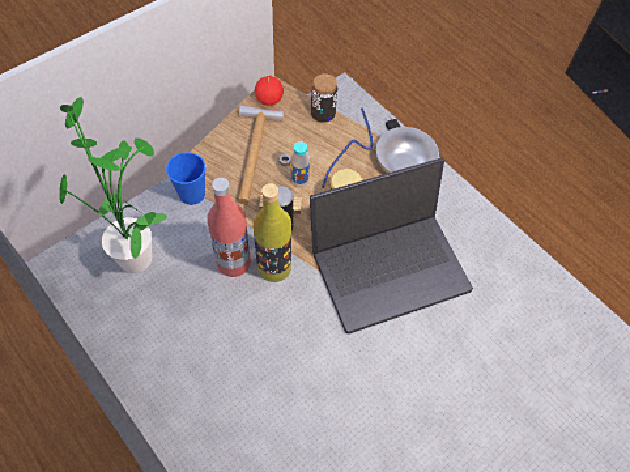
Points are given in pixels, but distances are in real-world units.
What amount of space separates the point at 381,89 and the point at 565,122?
0.776 metres

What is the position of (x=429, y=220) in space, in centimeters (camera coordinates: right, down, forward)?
(26.6, -3.7, 148.1)

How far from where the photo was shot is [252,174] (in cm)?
152.1

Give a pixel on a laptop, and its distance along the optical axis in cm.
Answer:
[384,246], 144.1 cm

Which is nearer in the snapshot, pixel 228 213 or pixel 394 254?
pixel 228 213

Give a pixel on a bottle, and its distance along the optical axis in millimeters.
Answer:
(272, 237), 1237 millimeters

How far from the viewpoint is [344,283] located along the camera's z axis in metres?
1.392

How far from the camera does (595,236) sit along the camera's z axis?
7.746 feet

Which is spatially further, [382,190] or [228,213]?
[382,190]

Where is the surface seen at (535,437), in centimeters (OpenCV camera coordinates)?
(43.2, 39.5, 124.9)

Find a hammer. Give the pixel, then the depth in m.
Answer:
[255,144], 1.560 m

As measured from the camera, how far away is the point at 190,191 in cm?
143.5

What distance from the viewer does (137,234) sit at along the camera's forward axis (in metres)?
1.264

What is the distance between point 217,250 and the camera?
131.6 centimetres

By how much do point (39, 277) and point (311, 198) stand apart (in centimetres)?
62.1

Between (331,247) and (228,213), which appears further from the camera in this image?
(331,247)

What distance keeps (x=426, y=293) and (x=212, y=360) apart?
0.477 meters

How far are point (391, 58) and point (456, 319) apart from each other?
1.713m

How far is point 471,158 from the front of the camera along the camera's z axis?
2.525 metres

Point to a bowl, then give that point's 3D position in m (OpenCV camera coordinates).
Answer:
(405, 148), at (0.227, -0.219, 1.590)

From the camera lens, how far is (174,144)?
6.614 ft
